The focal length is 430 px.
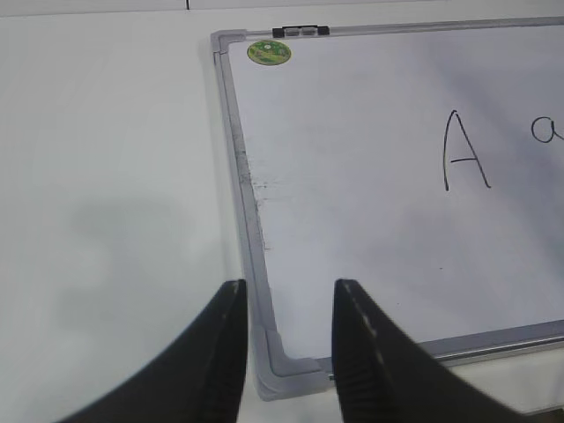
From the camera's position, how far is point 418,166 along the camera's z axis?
42.7 centimetres

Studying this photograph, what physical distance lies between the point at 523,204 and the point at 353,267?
0.590 feet

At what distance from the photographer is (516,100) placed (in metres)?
0.502

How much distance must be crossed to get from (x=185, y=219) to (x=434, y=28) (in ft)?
1.431

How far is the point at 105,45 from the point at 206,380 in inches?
21.55

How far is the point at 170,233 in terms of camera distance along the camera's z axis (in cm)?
37.1

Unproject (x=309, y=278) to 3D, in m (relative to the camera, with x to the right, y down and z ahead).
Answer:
(0.022, 0.064, 0.344)

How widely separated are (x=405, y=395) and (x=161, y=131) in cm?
41.7

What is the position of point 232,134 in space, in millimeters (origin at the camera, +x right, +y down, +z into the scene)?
(-51, -64, 445)

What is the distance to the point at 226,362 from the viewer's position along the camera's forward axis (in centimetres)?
8.5

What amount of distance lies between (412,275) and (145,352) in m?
0.211

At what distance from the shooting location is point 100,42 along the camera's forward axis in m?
0.536

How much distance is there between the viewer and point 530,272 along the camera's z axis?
36.0 cm

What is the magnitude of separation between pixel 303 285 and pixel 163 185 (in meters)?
0.163

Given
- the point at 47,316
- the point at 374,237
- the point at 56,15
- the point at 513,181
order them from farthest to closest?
the point at 56,15 > the point at 513,181 > the point at 374,237 > the point at 47,316

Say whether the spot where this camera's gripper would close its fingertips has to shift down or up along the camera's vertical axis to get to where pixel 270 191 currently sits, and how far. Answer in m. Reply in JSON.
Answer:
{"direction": "up", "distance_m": 0.040}

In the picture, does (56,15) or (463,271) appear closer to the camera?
(463,271)

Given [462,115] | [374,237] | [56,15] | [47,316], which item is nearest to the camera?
[47,316]

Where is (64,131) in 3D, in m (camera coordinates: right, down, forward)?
(-0.217, -0.065, 0.437)

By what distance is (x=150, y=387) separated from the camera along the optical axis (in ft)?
0.228

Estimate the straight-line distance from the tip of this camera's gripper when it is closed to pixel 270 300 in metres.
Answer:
0.215

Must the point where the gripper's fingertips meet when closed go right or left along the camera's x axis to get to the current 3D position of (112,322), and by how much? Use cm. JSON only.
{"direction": "left", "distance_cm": 12.7}

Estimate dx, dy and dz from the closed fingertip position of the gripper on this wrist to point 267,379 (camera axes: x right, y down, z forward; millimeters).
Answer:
(-13, 89, 176)

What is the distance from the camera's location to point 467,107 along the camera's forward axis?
490 mm

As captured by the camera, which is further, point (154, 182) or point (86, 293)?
point (154, 182)

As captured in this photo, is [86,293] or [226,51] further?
[226,51]

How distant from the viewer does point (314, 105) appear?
478 mm
